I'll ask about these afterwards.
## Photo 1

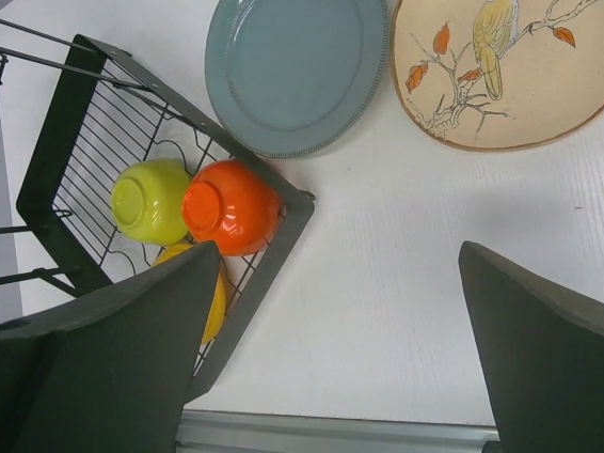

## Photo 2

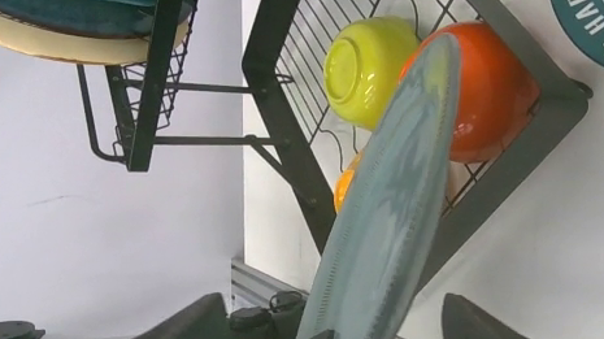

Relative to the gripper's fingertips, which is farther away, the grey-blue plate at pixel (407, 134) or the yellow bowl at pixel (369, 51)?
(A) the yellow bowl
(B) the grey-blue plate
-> (A)
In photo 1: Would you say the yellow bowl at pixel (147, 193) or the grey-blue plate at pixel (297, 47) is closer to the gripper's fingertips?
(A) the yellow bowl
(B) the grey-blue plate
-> (B)
